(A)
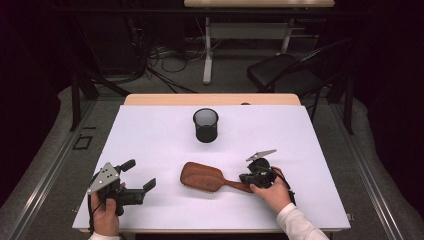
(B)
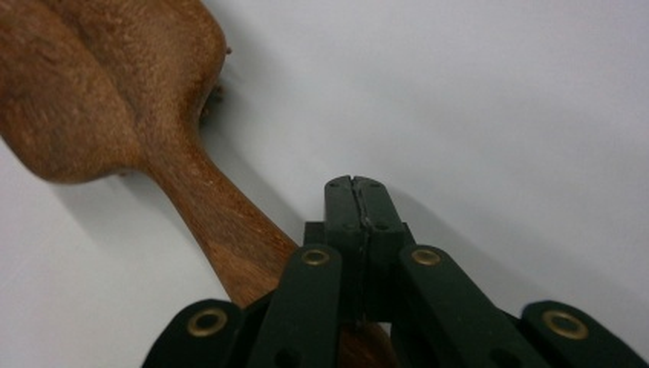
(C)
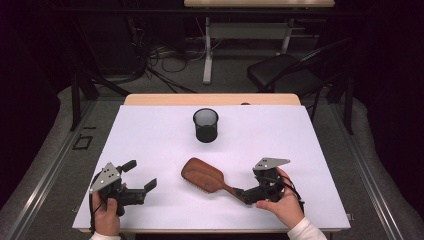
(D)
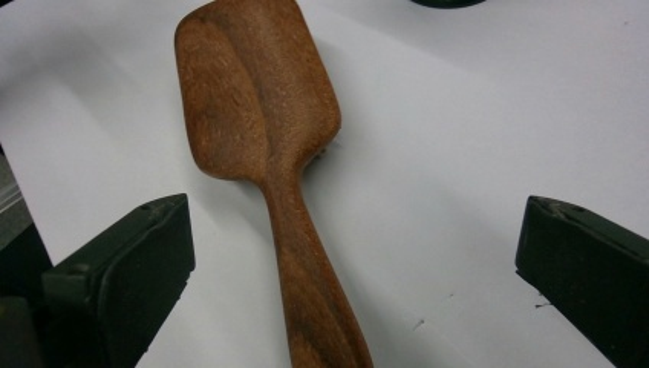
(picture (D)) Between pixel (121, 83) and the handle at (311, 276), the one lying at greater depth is pixel (121, 83).
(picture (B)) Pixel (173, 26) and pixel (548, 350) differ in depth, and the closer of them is pixel (548, 350).
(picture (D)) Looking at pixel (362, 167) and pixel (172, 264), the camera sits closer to pixel (172, 264).
